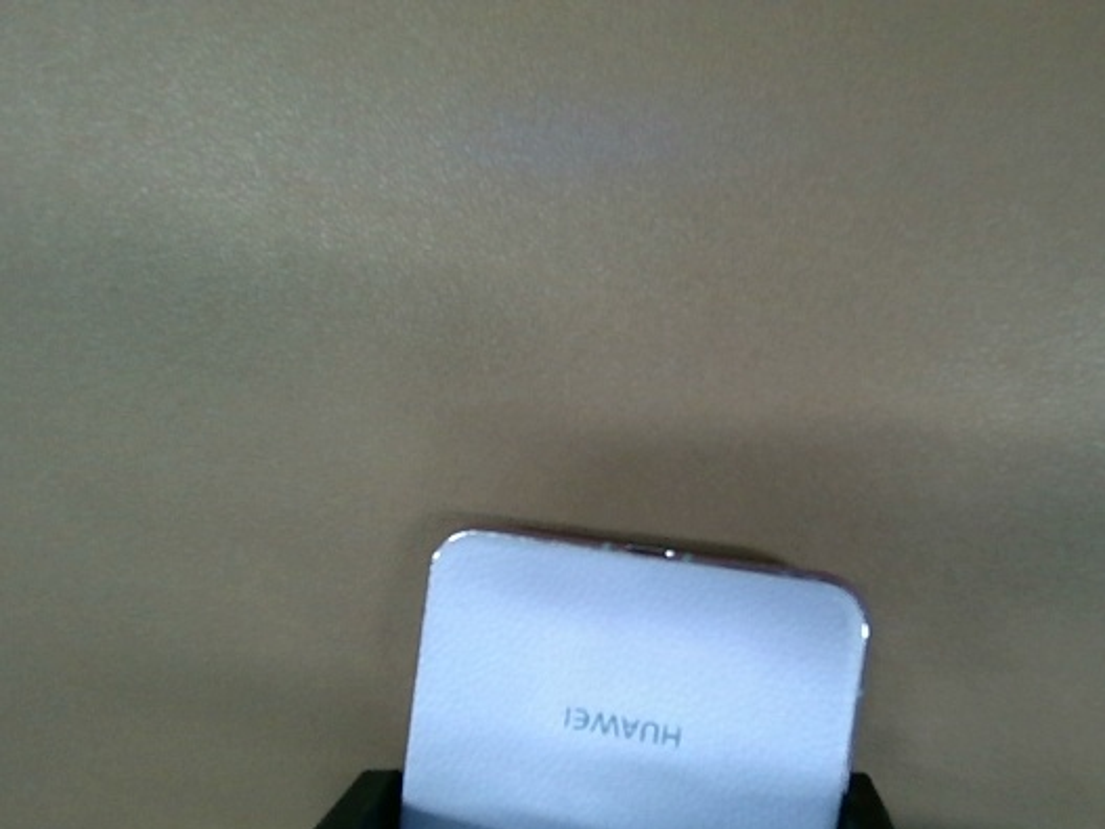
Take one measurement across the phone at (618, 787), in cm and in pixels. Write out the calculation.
True span ≈ 7.3 cm
Endpoints: (405, 763), (836, 813)
Span in pixels = √((836 − 405)² + (813 − 763)²) = 434 px
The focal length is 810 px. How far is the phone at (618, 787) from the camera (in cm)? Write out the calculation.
Distance from the camera = focal length × true span / span in pixels = 810 × 7.3 / 434 = 13.6 cm
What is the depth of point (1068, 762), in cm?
15.8
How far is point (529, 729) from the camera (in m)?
0.137
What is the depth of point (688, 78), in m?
0.135
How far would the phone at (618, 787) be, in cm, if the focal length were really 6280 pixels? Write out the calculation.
Distance from the camera = focal length × true span / span in pixels = 6280 × 7.3 / 434 = 105.6 cm
